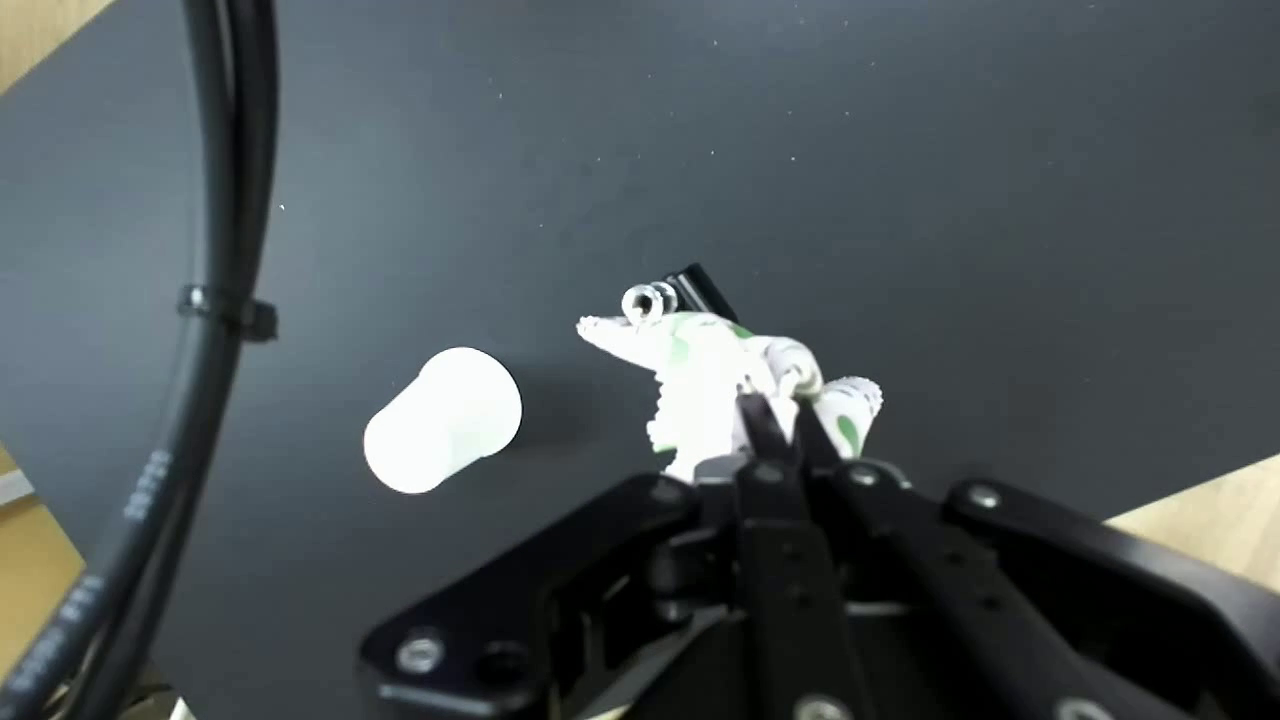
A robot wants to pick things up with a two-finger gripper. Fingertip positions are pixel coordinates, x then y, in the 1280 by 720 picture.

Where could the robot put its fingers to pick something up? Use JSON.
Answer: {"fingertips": [[389, 387], [467, 480]]}

